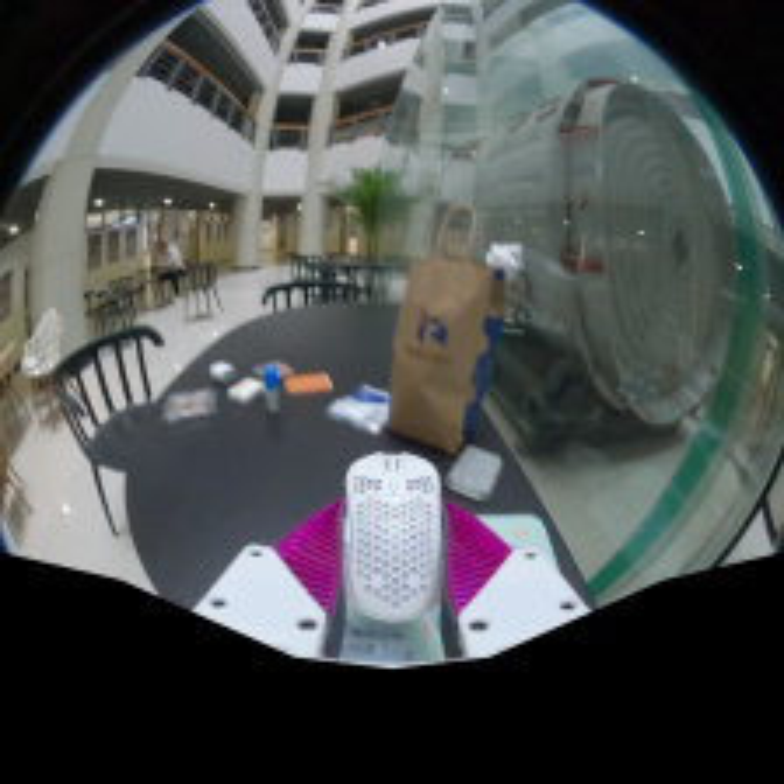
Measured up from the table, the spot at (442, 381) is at 12 centimeters.
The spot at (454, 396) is 10 centimeters above the table.
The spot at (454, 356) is 16 centimeters above the table.
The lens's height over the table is 30 centimeters.
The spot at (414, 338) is 17 centimeters above the table.
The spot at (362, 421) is 0 centimeters above the table.
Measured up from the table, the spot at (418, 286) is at 24 centimeters.
